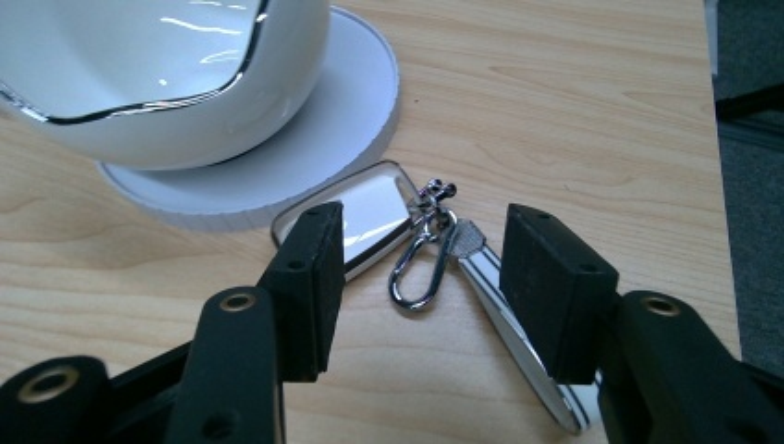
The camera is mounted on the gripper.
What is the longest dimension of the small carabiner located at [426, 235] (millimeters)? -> close to 45 mm
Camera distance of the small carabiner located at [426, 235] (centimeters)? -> That's 17.2 cm.
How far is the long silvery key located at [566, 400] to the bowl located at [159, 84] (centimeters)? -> Around 23.6 cm.
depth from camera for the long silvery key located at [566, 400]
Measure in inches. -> I'd estimate 5.3 in.
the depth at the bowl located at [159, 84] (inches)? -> About 8.2 in from the camera.
